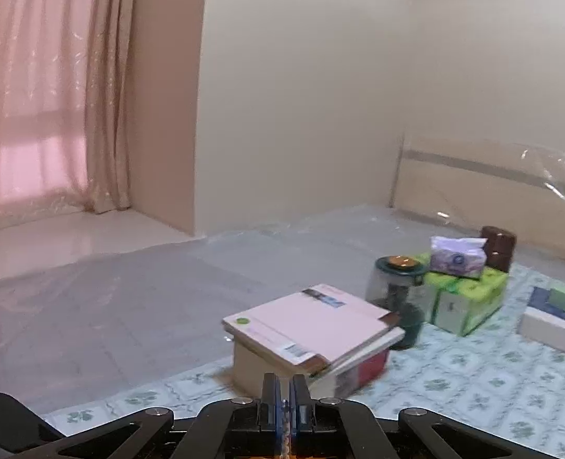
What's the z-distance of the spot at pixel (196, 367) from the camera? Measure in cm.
59.8 cm
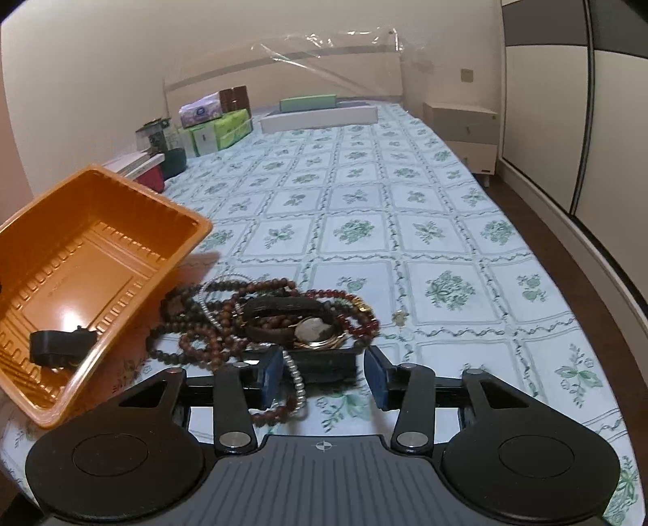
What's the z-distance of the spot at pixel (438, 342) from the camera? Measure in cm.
20.2 cm
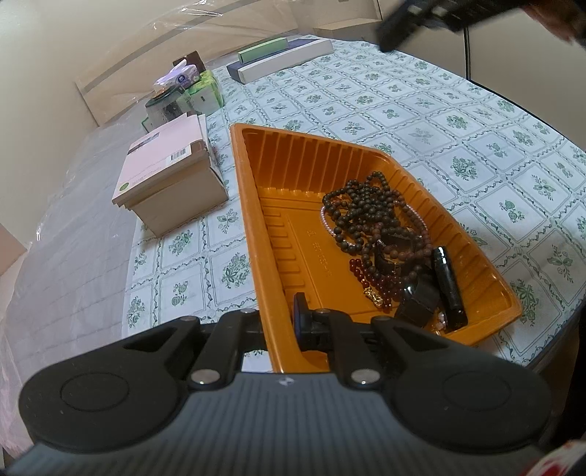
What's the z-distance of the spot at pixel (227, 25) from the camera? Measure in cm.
138.2 cm
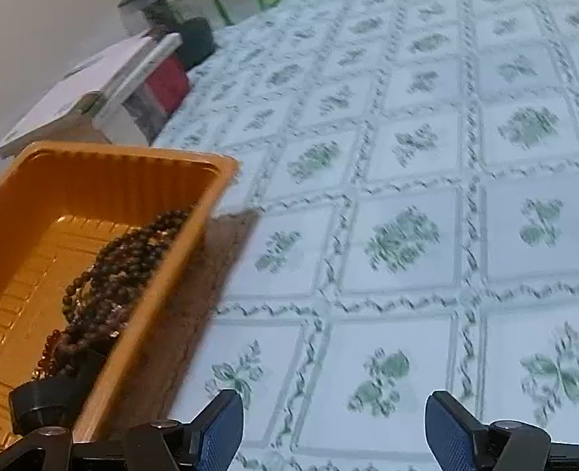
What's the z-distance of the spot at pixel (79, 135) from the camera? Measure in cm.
53.4 cm
